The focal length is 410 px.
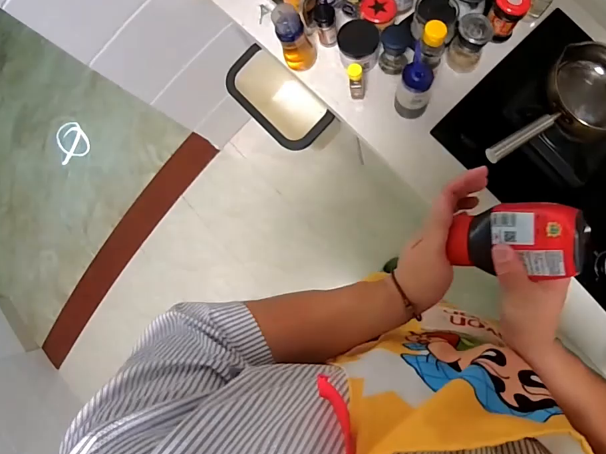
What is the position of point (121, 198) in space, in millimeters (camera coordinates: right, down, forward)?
(-868, -126, 1808)

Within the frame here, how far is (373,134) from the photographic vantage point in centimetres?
76.4

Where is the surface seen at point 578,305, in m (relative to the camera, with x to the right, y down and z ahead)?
(0.515, 0.157, 0.647)

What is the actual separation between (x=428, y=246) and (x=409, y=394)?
14.8 centimetres

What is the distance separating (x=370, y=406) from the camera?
0.27m

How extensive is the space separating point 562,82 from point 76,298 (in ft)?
7.40

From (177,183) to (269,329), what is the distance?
148.4cm

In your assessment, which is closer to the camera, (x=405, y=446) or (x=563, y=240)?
(x=405, y=446)

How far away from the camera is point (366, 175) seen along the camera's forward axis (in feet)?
4.43

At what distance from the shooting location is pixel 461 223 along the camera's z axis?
15.07 inches

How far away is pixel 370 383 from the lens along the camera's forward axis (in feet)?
1.00

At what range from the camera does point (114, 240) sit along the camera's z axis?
182.7cm

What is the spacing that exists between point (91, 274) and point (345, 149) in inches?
56.02

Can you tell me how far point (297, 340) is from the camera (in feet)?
1.31

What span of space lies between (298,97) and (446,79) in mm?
454

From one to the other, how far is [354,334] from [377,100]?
49.4 centimetres

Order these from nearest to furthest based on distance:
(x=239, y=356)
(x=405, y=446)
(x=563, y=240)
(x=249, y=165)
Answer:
(x=405, y=446) → (x=563, y=240) → (x=239, y=356) → (x=249, y=165)

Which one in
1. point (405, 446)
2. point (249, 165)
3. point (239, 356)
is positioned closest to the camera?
point (405, 446)

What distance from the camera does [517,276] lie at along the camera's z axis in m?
0.34

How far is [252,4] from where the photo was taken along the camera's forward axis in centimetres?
80.7

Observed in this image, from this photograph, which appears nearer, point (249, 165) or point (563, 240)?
point (563, 240)

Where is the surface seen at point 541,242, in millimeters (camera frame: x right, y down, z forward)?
(210, 15, 322)

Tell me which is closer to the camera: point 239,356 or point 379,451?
point 379,451
